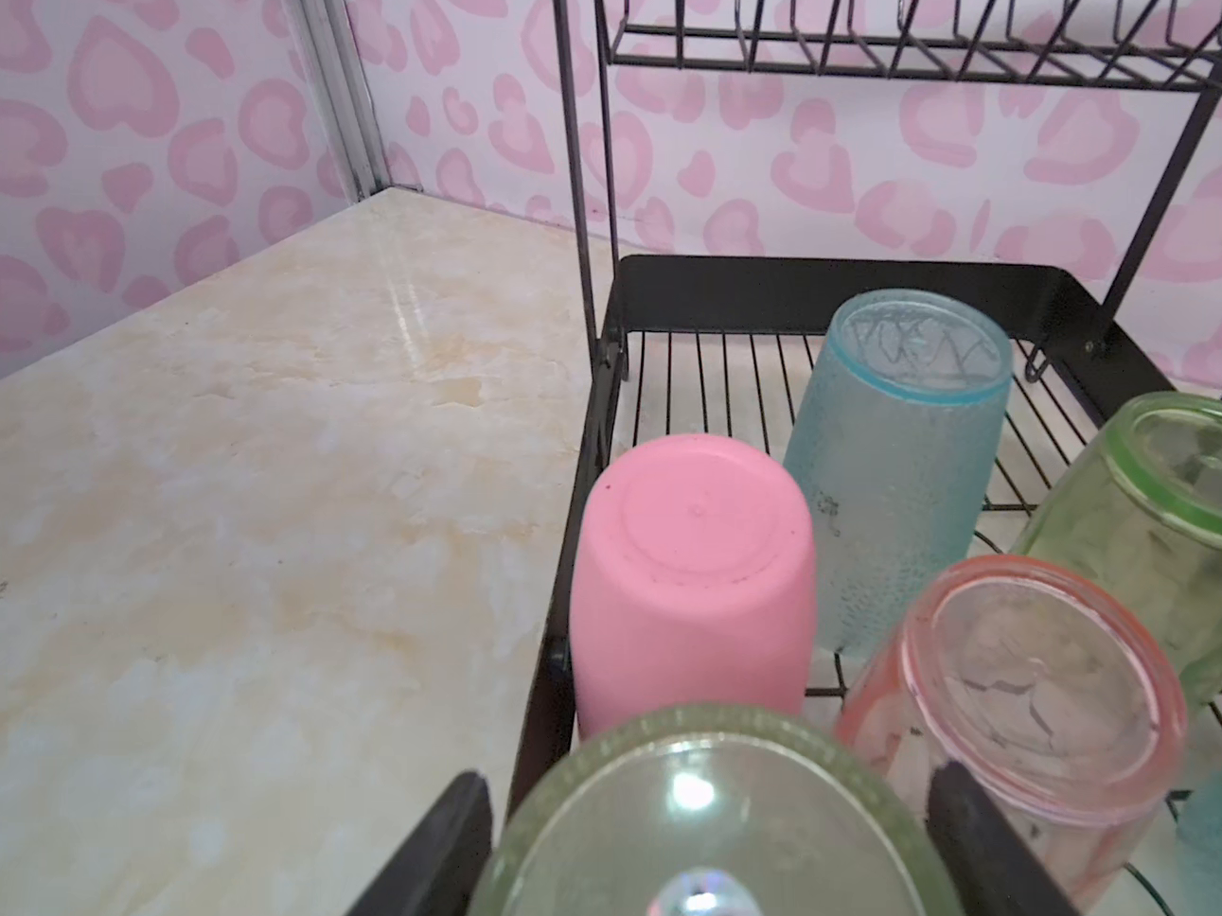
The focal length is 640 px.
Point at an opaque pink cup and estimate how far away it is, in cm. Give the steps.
Position in the image: (691, 566)
Opposite edges: (572, 592), (814, 571)
Apparent size = sqrt((814 - 572)^2 + (592 - 571)^2) = 243 px
Actual size ≈ 6.1 cm
Distance from the camera = focal length * actual size / apparent size = 640 * 6.1 / 243 = 16.1 cm
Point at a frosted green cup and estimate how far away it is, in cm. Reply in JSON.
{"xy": [711, 871], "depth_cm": 7.2}
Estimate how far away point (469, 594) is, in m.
0.297
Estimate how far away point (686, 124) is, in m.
0.518
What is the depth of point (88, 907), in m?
0.208
